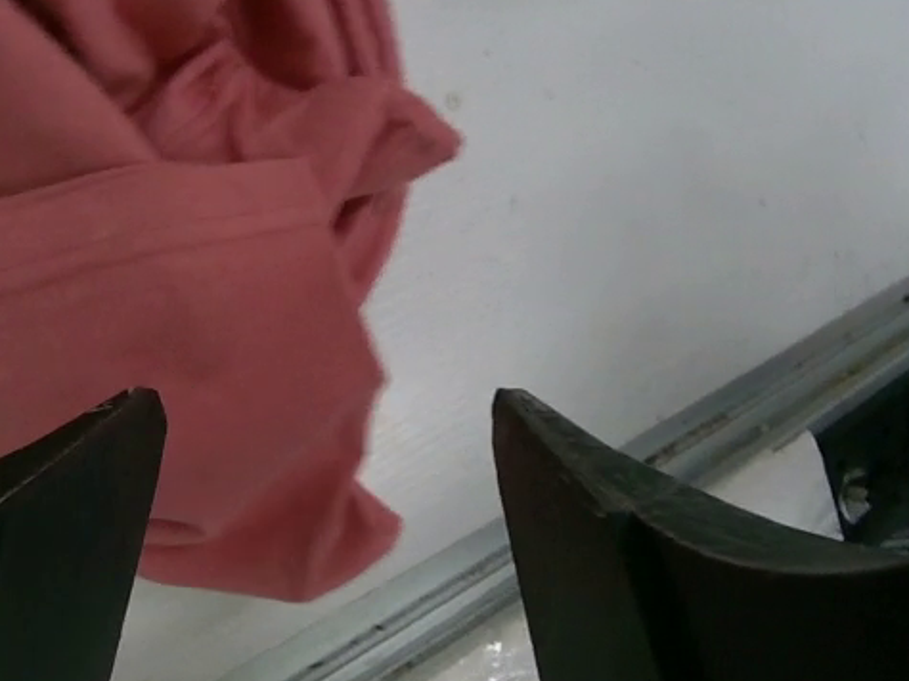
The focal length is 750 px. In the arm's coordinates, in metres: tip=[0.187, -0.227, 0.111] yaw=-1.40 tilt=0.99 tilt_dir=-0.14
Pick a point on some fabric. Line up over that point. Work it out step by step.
Fabric: pixel (79, 131)
Where the gripper would land: (264, 393)
Offset right in the image ≈ -0.041 m
Offset up in the image ≈ 0.065 m
Image right, in the arm's axes = (cos(yaw), sin(yaw)) = (cos(-1.40), sin(-1.40)) = (0.170, -0.985)
Image up, in the arm's axes = (-sin(yaw), cos(yaw)) = (0.985, 0.170)
Move = offset right × image right + offset up × image up = -0.041 × (0.170, -0.985) + 0.065 × (0.985, 0.170) = (0.057, 0.051) m
Target = tip + move = (0.187, -0.227) + (0.057, 0.051) = (0.244, -0.176) m
Length of the move = √(0.057² + 0.051²) = 0.076 m
Already lined up (within 0.02 m)? 0.076 ≥ 0.02, so no
